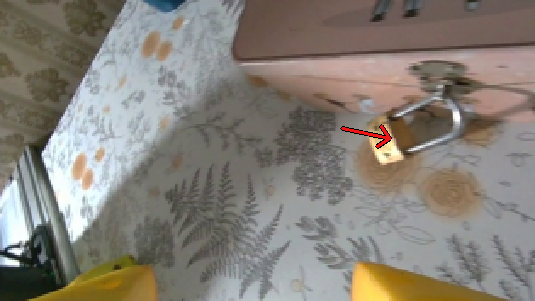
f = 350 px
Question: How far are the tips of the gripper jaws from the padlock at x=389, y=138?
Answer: 14.3 cm.

